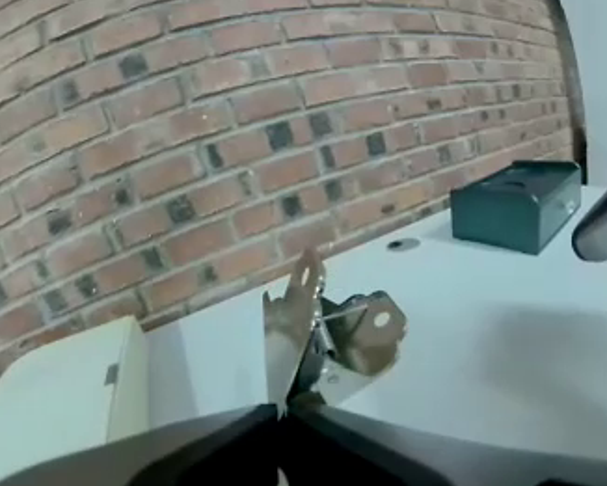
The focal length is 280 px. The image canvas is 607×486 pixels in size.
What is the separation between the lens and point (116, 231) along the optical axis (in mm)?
386

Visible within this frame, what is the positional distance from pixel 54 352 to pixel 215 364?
0.23m

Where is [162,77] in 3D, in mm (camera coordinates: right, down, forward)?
(-207, -258, 370)

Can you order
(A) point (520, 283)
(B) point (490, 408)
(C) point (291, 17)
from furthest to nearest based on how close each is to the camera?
(C) point (291, 17) > (A) point (520, 283) > (B) point (490, 408)

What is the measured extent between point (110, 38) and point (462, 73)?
0.71 meters

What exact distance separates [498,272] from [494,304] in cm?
7.0

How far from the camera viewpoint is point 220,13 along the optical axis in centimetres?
37.9

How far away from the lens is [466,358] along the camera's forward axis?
0.22 meters

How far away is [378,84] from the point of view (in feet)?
1.66

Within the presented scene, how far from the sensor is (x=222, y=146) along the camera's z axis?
42.6 cm

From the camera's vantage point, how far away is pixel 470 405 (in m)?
0.18

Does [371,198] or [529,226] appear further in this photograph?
[371,198]

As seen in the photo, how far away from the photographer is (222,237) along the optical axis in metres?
0.45

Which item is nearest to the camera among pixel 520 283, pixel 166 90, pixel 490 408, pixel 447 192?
pixel 490 408

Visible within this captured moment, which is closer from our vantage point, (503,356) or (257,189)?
(503,356)

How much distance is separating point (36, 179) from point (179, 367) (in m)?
0.36

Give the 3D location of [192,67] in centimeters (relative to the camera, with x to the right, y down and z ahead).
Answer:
(-16.5, -27.6, 38.4)

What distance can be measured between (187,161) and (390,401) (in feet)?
1.36

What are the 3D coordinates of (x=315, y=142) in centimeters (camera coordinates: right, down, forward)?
(2.2, -17.6, 48.3)

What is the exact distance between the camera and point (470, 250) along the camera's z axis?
39.8cm

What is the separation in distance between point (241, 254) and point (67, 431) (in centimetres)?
35.6

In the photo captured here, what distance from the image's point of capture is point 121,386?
21.6 centimetres

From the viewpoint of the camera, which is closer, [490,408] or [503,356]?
[490,408]
